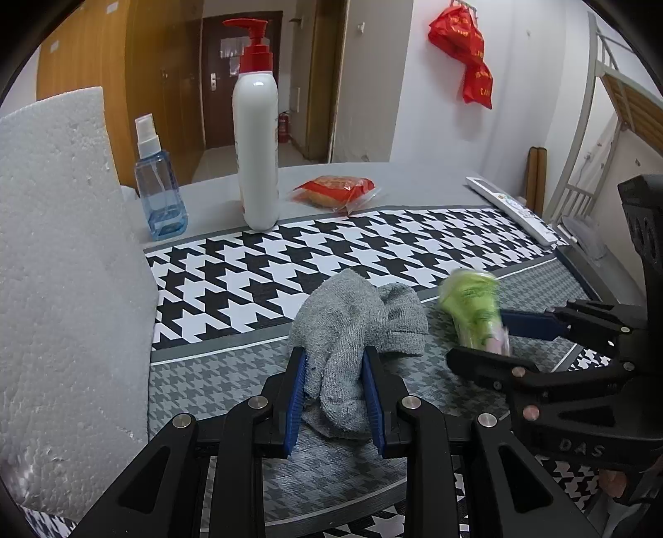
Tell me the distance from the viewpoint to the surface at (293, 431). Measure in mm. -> 75 mm.
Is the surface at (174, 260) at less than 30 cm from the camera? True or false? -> True.
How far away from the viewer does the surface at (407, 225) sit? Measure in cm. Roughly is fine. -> 26 cm.
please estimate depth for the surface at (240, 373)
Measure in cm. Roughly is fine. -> 13 cm.
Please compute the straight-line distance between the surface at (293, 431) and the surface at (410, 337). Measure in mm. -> 75 mm.
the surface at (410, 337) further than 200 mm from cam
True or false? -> False.
